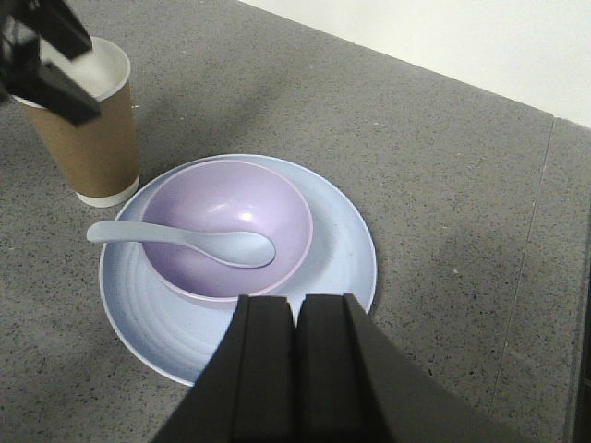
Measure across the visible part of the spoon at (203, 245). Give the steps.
True size ≈ 15.3 cm
Opposite edges: (86, 235), (275, 252)
Apparent size = √((275 - 86)² + (252 - 235)²) = 190 px
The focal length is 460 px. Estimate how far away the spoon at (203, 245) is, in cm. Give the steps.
Depth = focal length · true size / apparent size = 460 · 15.3 / 190 = 37.0 cm
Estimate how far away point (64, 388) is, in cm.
33.0
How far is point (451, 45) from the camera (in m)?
0.590
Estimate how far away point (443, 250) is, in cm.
43.7
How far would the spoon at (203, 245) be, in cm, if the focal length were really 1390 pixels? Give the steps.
Depth = focal length · true size / apparent size = 1390 · 15.3 / 190 = 111.9 cm
